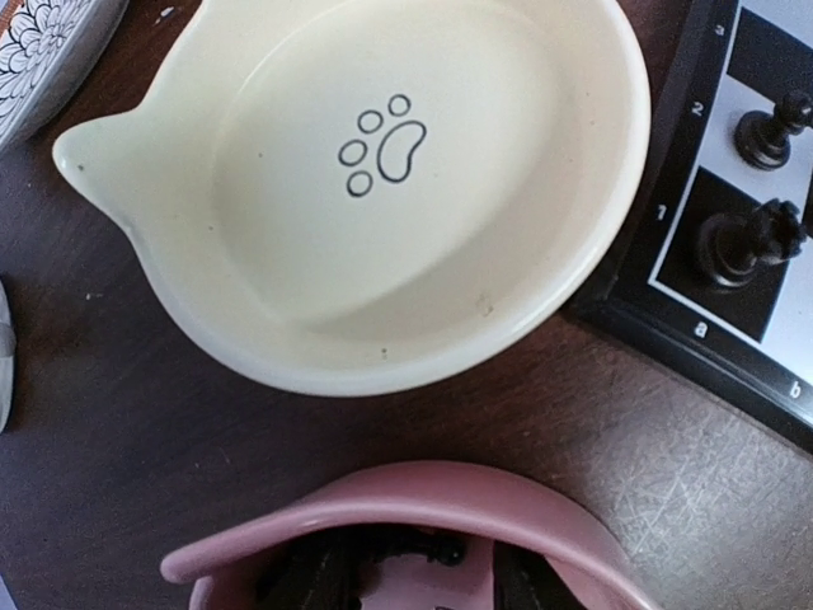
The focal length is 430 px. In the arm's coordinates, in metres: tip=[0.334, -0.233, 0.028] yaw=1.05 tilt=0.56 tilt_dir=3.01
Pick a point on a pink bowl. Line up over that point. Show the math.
Pink bowl: at (489, 505)
Where the gripper would land: (431, 525)
Error right in the picture ≈ 0.016 m
Error up in the picture ≈ 0.018 m
Picture right, in the arm's axes = (cos(yaw), sin(yaw)) = (cos(1.05), sin(1.05)) = (0.498, 0.867)
Picture up, in the arm's axes = (-sin(yaw), cos(yaw)) = (-0.867, 0.498)
Move = error right · picture right + error up · picture up = 0.016 · (0.498, 0.867) + 0.018 · (-0.867, 0.498) = (-0.008, 0.023) m
Target = tip + move = (0.334, -0.233) + (-0.008, 0.023) = (0.326, -0.210) m
Distance to move = √((-0.008)² + 0.023²) = 0.024 m
Lined up already (within 0.02 m)? 0.024 ≥ 0.02, so no
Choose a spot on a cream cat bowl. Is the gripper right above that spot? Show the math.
Cream cat bowl: at (360, 191)
Where the gripper would land: (431, 525)
Error right in the picture ≈ -0.018 m
Error up in the picture ≈ 0.086 m
Picture right, in the arm's axes = (cos(yaw), sin(yaw)) = (cos(1.05), sin(1.05)) = (0.498, 0.867)
Picture up, in the arm's axes = (-sin(yaw), cos(yaw)) = (-0.867, 0.498)
Move = error right · picture right + error up · picture up = -0.018 · (0.498, 0.867) + 0.086 · (-0.867, 0.498) = (-0.084, 0.027) m
Target = tip + move = (0.334, -0.233) + (-0.084, 0.027) = (0.250, -0.206) m
Distance to move = √((-0.084)² + 0.027²) = 0.088 m
Lined up (within 0.02 m)? 0.088 ≥ 0.02, so no
